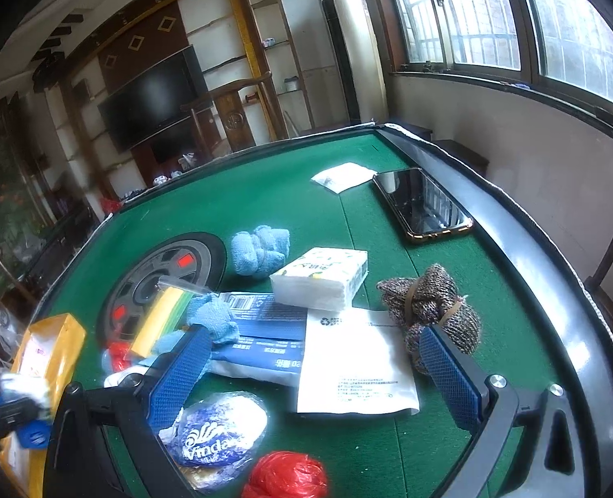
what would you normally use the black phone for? calls, messages and apps
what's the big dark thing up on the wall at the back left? it's a flat-screen tv.
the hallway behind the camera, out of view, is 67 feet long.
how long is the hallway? 67 feet
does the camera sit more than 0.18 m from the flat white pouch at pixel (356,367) Nope.
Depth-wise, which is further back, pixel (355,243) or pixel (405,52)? Pixel (405,52).
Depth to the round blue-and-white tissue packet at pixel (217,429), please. 0.116 m.
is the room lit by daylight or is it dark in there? lit by daylight
